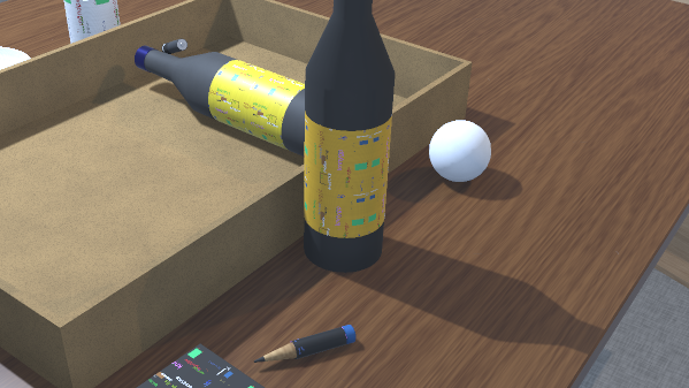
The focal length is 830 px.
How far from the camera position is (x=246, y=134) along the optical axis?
3.232 feet

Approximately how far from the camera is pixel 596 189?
36.00 inches

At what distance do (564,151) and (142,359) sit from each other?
0.56 meters

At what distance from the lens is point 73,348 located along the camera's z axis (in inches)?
24.06

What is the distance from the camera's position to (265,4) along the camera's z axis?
3.793ft

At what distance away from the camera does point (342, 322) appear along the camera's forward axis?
718 mm

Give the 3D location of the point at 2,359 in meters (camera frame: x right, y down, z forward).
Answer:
(-0.276, 0.134, 0.667)

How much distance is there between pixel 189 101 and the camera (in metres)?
0.99

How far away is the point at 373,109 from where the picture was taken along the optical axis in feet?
2.27

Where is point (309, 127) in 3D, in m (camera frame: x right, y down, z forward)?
(-0.030, -0.057, 0.715)

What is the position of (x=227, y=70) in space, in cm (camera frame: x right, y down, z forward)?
(-13.4, -14.1, 95.8)

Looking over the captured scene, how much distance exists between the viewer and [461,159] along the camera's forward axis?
0.88 metres

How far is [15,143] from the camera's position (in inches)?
37.38
